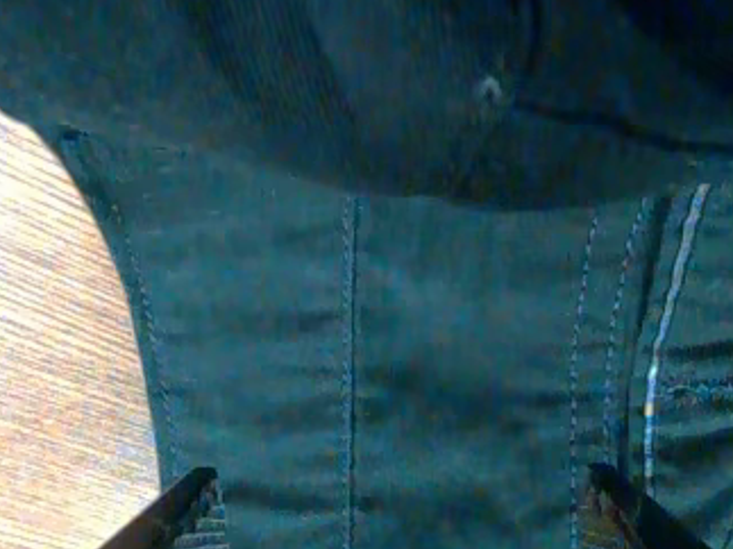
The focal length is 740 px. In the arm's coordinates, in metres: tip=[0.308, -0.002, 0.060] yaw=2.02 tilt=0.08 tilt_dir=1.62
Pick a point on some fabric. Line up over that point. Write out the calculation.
Fabric: at (591, 139)
Going straight down, the gripper lands at: (382, 257)
Gap right in the image: about 0.042 m
Gap up in the image: about 0.025 m
Image right, in the arm's axes = (cos(yaw), sin(yaw)) = (cos(2.02), sin(2.02)) = (-0.434, 0.901)
Image up, in the arm's axes = (-sin(yaw), cos(yaw)) = (-0.901, -0.434)
Move = gap right * image right + gap up * image up = 0.042 * (-0.434, 0.901) + 0.025 * (-0.901, -0.434) = (-0.041, 0.027) m
New position = tip + move = (0.308, -0.002) + (-0.041, 0.027) = (0.267, 0.025) m
Distance to move = sqrt((-0.041)^2 + 0.027^2) = 0.049 m
Lined up before the move (within 0.02 m)? 0.049 >= 0.02, so no
